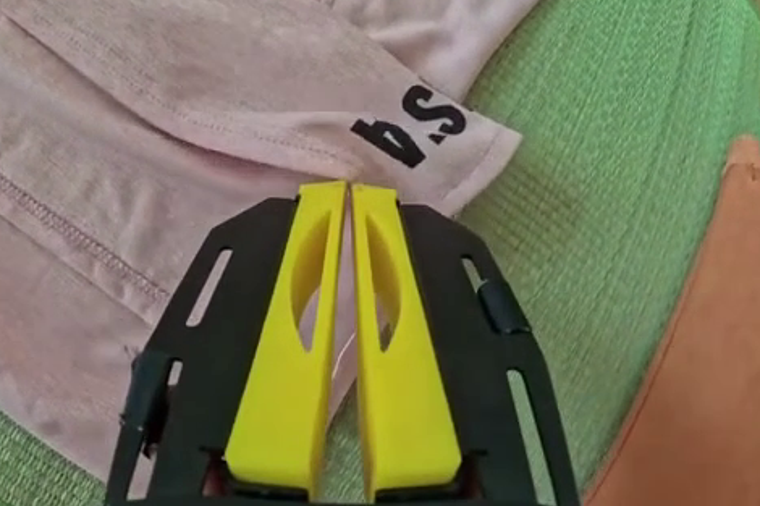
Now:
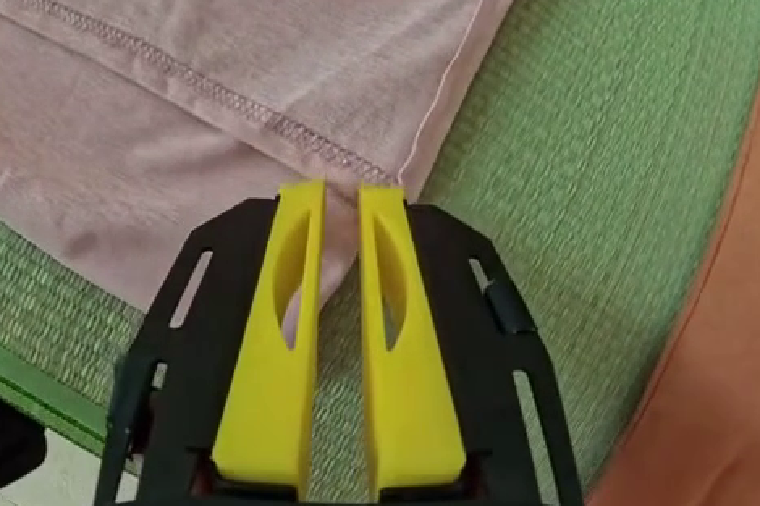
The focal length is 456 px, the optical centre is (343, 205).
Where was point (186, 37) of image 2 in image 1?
[142, 247]
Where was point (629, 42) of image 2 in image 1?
[564, 235]
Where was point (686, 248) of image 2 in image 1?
[606, 417]
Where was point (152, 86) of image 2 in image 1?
[110, 291]
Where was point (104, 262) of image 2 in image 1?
[68, 444]
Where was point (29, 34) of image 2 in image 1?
[2, 221]
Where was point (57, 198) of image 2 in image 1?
[29, 380]
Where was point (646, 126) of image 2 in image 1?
[572, 315]
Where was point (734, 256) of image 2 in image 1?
[649, 430]
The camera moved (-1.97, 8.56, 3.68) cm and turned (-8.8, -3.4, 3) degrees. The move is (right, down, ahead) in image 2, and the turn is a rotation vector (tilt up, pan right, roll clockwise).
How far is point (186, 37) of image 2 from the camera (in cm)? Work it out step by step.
Same point in image 1: (142, 247)
Lens distortion: too large to triangulate
Depth by eye ≈ 24.4 cm
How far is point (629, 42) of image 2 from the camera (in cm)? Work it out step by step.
Same point in image 1: (564, 235)
Lens distortion: too large to triangulate
Depth by eye ≈ 29.4 cm
